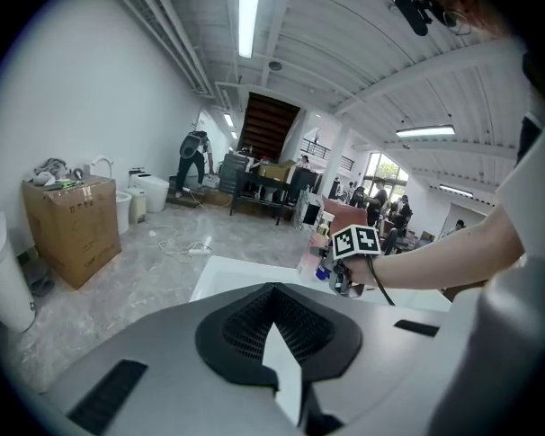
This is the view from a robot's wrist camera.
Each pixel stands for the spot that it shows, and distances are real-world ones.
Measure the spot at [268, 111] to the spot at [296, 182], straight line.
About 83.6 inches
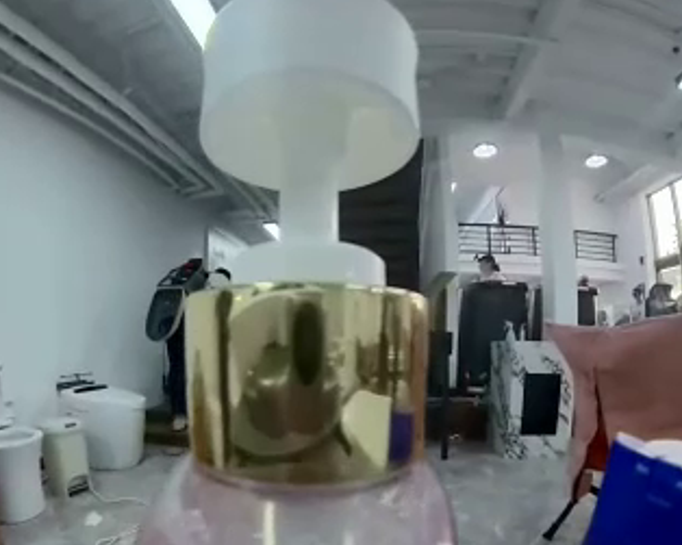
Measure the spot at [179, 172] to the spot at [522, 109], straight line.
About 132.1 inches
